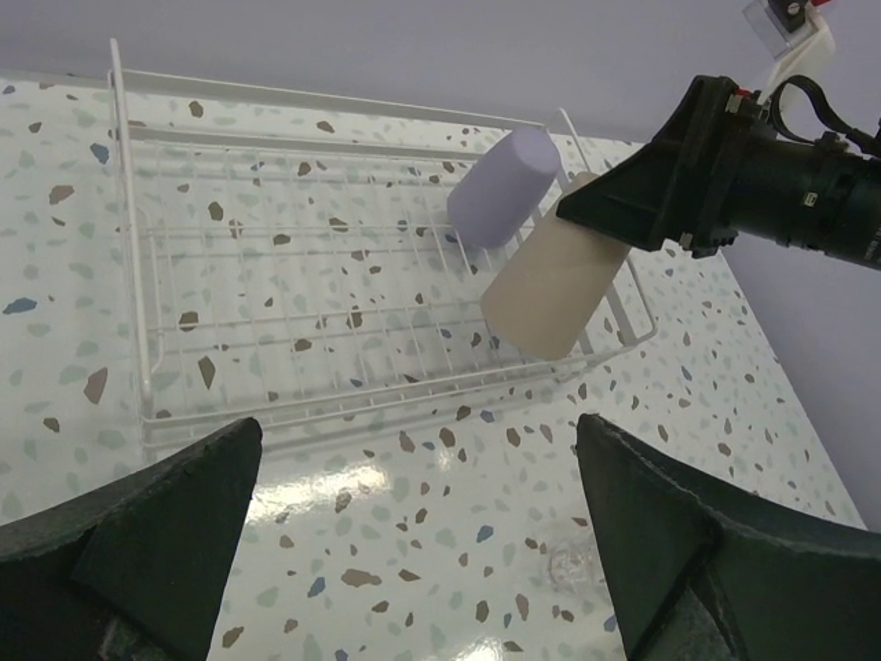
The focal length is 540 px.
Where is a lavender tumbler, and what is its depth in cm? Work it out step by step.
Position in the image: (505, 185)
Edge pixels: (461, 237), (549, 136)
Size in the image = sqrt((549 - 461)^2 + (237 - 136)^2) = 134 px
Actual size ≈ 12.4 cm
Distance from the camera = focal length * actual size / size in the image = 540 * 12.4 / 134 = 50.0 cm
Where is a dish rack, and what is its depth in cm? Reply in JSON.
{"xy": [307, 285], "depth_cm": 49.1}
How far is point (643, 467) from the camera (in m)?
0.102
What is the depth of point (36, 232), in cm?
40.8
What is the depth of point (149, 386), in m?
0.277
